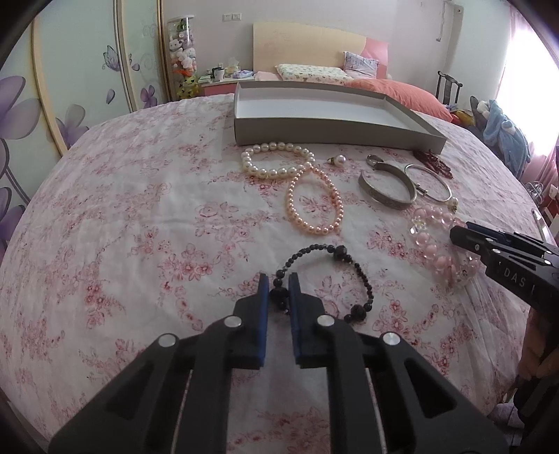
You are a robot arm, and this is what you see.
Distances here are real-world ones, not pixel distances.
Point (x=361, y=181) and point (x=246, y=139) are 13.3 centimeters apart.
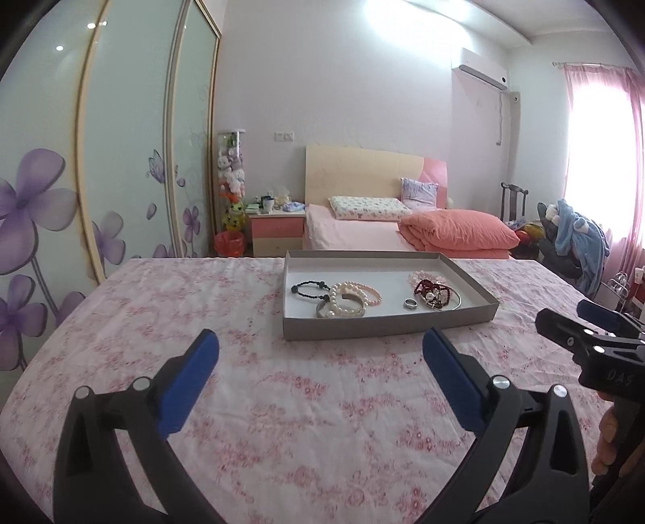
Point (x=231, y=196) and point (x=391, y=126) are 165.4 centimeters apart.
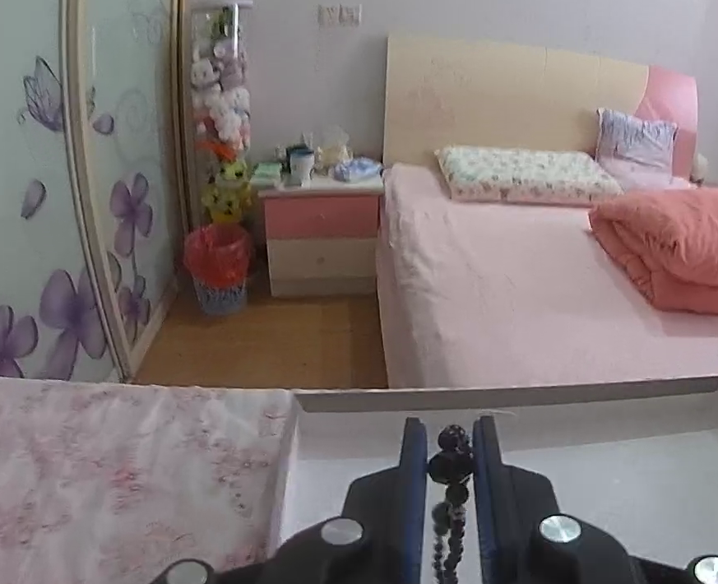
Point (x=507, y=277) and point (x=118, y=521) are 110.4 centimeters apart.
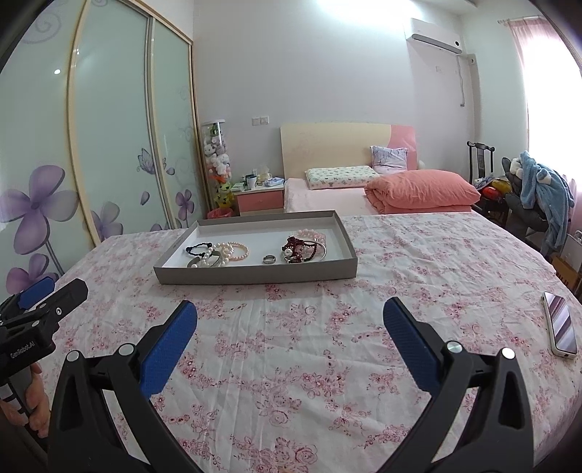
Point (x=344, y=270) and point (x=341, y=137) are 213.6 centimeters apart.
